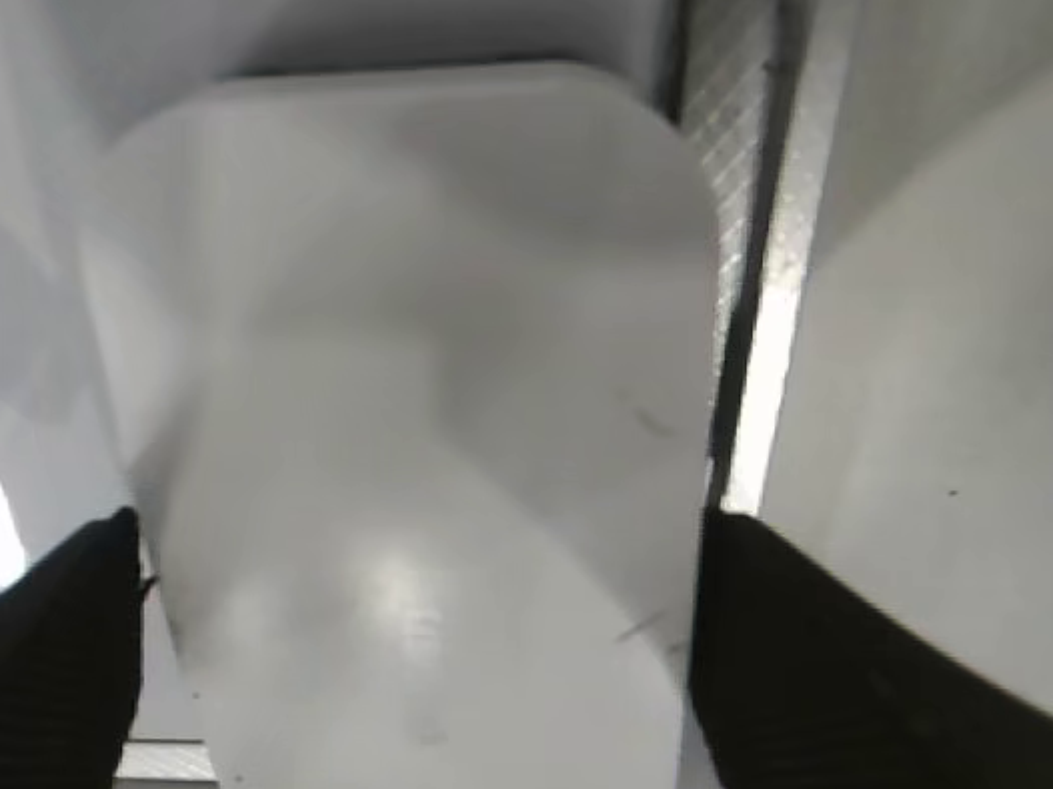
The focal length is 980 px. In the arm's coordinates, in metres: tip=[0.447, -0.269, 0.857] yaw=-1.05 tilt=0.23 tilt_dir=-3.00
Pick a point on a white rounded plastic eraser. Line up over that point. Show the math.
White rounded plastic eraser: at (417, 433)
Spot straight below the gripper: (411, 580)
Error right in the image ≈ 0.000 m
Error up in the image ≈ 0.023 m
Image right, in the arm's axes = (cos(yaw), sin(yaw)) = (cos(-1.05), sin(-1.05)) = (0.498, -0.867)
Image up, in the arm's axes = (-sin(yaw), cos(yaw)) = (0.867, 0.498)
Move = error right × image right + error up × image up = 0.000 × (0.498, -0.867) + 0.023 × (0.867, 0.498) = (0.020, 0.011) m
Target = tip + move = (0.447, -0.269) + (0.020, 0.011) = (0.467, -0.258) m
Length of the move = √(0.020² + 0.011²) = 0.023 m
Already lined up (within 0.02 m)? 0.023 ≥ 0.02, so no
